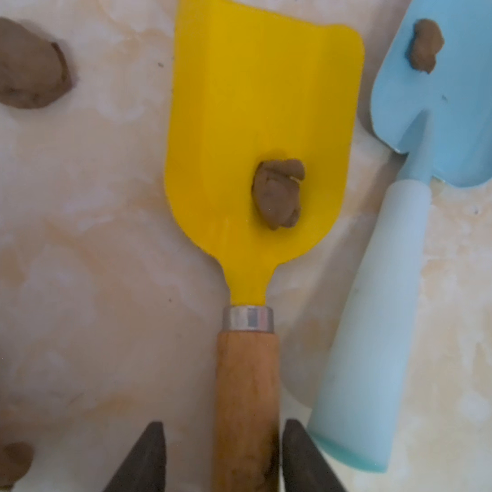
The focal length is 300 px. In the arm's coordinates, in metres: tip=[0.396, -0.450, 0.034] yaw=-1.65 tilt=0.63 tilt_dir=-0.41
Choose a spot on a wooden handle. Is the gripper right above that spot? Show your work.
Wooden handle: pixel (246, 372)
Going straight down, the gripper lands at: (222, 437)
Gap right in the picture ≈ 0.006 m
Gap up in the picture ≈ 0.020 m
Picture right, in the arm's axes = (cos(yaw), sin(yaw)) = (cos(-1.65), sin(-1.65)) = (-0.079, -0.997)
Picture up, in the arm's axes = (-sin(yaw), cos(yaw)) = (0.997, -0.079)
Move = gap right × picture right + gap up × picture up = 0.006 × (-0.079, -0.997) + 0.020 × (0.997, -0.079) = (0.019, -0.008) m
Target = tip + move = (0.396, -0.450) + (0.019, -0.008) = (0.415, -0.458) m
Length of the move = √(0.019² + (-0.008)²) = 0.021 m
Lined up (within 0.02 m)? 0.021 ≥ 0.02, so no
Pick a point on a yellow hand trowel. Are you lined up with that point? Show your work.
Yellow hand trowel: pixel (263, 117)
Going straight down, the gripper lands at: (222, 437)
Gap right in the picture ≈ 0.015 m
Gap up in the picture ≈ 0.104 m
Picture right, in the arm's axes = (cos(yaw), sin(yaw)) = (cos(-1.65), sin(-1.65)) = (-0.079, -0.997)
Picture up, in the arm's axes = (-sin(yaw), cos(yaw)) = (0.997, -0.079)
Move = gap right × picture right + gap up × picture up = 0.015 × (-0.079, -0.997) + 0.104 × (0.997, -0.079) = (0.103, -0.023) m
Target = tip + move = (0.396, -0.450) + (0.103, -0.023) = (0.499, -0.473) m
Length of the move = √(0.103² + (-0.023)²) = 0.106 m
Lined up (within 0.02 m)? 0.106 ≥ 0.02, so no
